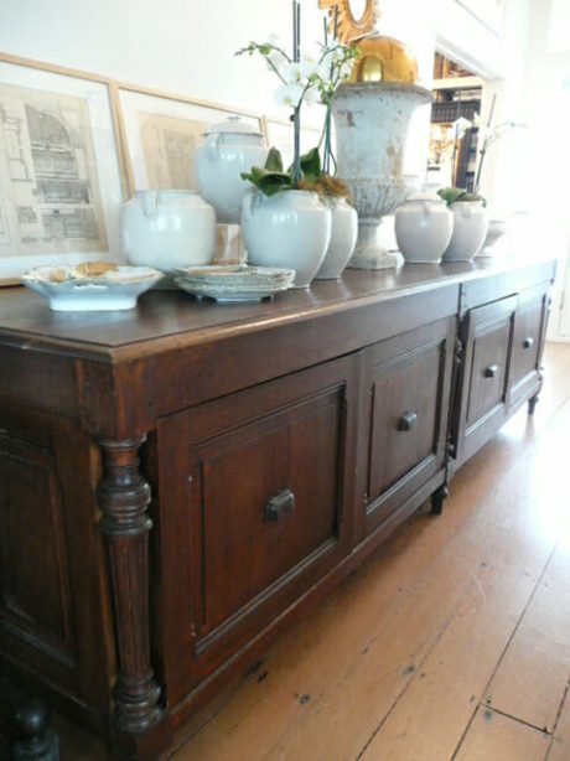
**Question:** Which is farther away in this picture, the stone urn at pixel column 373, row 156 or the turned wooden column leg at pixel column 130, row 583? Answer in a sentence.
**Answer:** Of the stone urn at pixel column 373, row 156 and the turned wooden column leg at pixel column 130, row 583, the one with the larger depth is the stone urn.

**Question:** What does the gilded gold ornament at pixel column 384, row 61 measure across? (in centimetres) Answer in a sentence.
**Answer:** The gilded gold ornament at pixel column 384, row 61 is approximately 17.8 centimetres in width.

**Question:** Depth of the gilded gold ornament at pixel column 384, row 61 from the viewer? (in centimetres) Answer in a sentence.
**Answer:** Looking through the camera, the gilded gold ornament at pixel column 384, row 61 is about 252.5 centimetres away.

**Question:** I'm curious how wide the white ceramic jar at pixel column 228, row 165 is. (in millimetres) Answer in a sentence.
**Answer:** Width-wise, the white ceramic jar at pixel column 228, row 165 comes in at 171 millimetres.

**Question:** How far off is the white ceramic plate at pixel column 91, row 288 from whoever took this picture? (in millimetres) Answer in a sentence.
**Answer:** Relative to the camera, the white ceramic plate at pixel column 91, row 288 sits at a depth of 1634 millimetres.

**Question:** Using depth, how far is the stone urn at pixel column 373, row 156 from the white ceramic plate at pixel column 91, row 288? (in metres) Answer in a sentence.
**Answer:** The distance of the stone urn at pixel column 373, row 156 from the white ceramic plate at pixel column 91, row 288 is about 1.244 metres.

